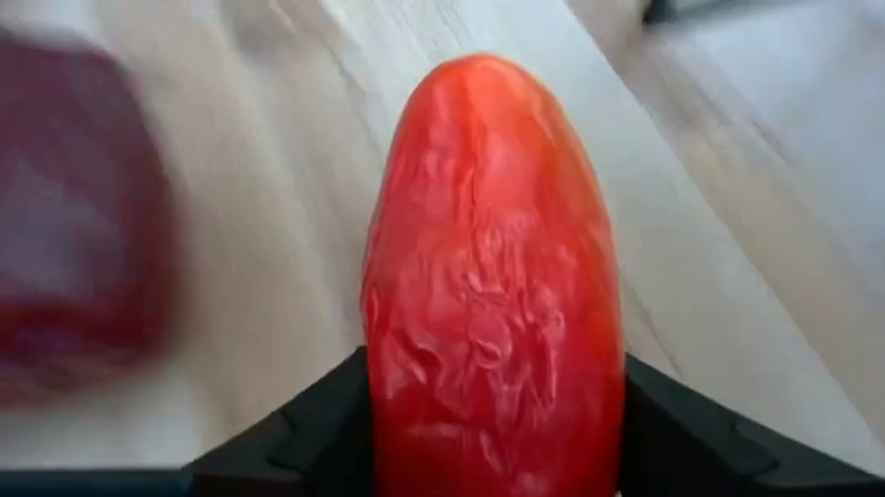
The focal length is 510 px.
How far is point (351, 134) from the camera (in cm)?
17.6
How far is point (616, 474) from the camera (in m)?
0.088
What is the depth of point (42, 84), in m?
0.105
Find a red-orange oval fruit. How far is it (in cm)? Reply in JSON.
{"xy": [493, 282], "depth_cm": 7.9}
